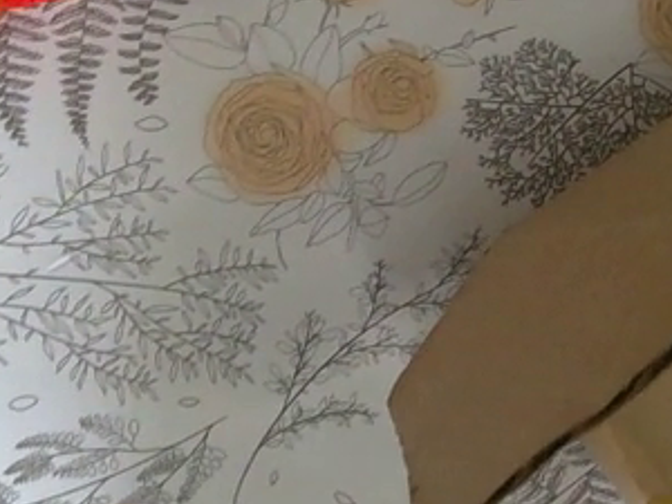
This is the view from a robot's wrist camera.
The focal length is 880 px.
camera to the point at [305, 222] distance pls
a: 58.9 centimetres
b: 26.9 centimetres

b

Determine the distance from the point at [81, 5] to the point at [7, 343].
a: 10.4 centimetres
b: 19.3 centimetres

a

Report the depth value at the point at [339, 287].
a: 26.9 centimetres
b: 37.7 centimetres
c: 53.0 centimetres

a

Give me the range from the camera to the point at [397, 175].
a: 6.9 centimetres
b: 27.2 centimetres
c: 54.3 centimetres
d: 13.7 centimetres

b

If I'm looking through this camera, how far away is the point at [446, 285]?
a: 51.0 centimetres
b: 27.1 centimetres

b

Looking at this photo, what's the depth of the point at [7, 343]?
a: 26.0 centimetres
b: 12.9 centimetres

a

